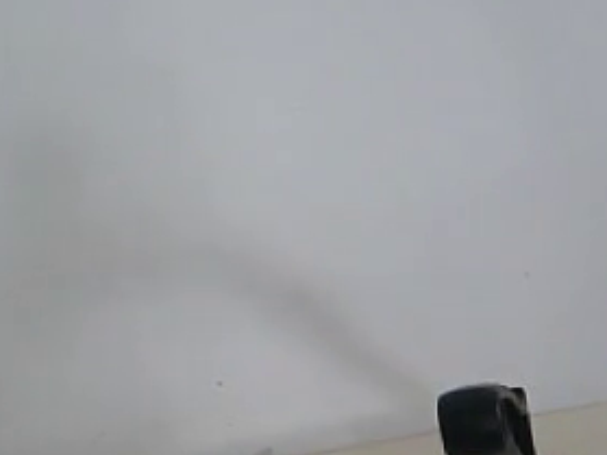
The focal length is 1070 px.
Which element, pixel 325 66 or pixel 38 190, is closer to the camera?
pixel 325 66

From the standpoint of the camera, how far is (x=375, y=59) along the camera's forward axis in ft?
2.170

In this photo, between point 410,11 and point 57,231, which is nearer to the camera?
point 410,11

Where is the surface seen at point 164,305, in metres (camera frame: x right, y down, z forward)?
(-0.097, 0.054, 0.744)

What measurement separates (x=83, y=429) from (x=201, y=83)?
27.9 centimetres

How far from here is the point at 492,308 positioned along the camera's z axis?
709 millimetres

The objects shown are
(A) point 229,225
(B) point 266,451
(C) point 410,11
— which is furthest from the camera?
(B) point 266,451

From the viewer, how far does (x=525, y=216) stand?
683 millimetres

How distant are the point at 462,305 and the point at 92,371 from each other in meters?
0.269

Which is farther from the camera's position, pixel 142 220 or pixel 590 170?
pixel 142 220

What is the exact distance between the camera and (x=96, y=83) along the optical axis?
2.276ft

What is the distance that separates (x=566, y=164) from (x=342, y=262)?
15.8 centimetres

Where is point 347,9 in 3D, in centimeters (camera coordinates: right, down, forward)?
(2.6, -13.2, 65.4)

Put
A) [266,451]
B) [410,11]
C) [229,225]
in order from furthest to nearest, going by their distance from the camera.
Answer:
[266,451], [229,225], [410,11]

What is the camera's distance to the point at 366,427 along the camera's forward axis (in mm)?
755

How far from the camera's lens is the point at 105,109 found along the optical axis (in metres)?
0.700

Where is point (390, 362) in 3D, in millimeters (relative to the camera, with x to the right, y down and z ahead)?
(60, 93, 734)

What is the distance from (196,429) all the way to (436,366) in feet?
0.596

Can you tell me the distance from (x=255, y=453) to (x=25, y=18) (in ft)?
1.115

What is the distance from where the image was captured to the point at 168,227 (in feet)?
2.369

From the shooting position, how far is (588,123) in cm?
65.7

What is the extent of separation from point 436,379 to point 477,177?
149 millimetres

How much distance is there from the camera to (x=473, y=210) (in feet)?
2.253
